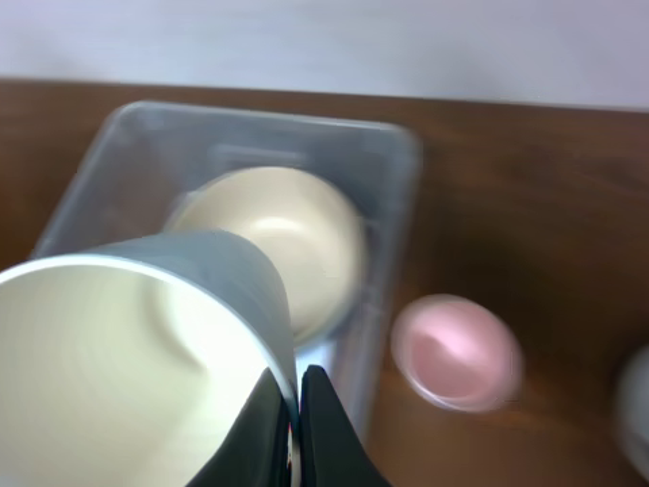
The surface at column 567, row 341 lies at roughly 38.9 centimetres from the camera.
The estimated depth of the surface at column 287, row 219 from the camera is 41.2 centimetres.
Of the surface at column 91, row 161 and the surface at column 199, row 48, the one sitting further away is the surface at column 199, row 48.
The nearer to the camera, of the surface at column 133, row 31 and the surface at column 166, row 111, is the surface at column 166, row 111.
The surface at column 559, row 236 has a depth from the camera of 43.3 centimetres.
